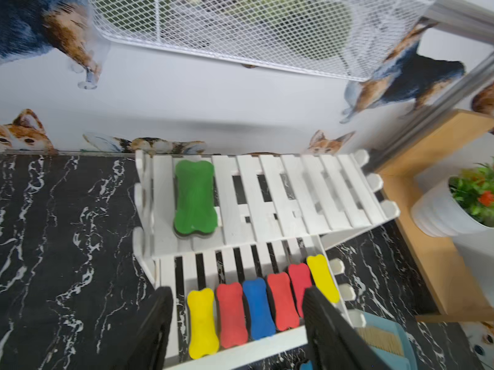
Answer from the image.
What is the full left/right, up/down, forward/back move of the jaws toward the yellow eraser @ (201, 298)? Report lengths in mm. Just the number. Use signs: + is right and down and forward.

-51, 169, 118

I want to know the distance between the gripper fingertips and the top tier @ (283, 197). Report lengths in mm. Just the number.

154

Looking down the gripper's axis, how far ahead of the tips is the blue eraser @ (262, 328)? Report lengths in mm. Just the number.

102

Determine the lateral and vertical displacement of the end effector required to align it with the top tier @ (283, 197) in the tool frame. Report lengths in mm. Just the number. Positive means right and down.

51, 35

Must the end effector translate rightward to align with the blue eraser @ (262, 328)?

Yep

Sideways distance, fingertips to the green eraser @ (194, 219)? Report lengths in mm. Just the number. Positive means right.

-38

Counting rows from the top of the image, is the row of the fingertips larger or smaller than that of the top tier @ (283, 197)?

Larger

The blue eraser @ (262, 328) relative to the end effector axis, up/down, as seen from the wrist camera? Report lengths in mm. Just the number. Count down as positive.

202

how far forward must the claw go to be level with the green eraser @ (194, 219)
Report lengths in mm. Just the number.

82

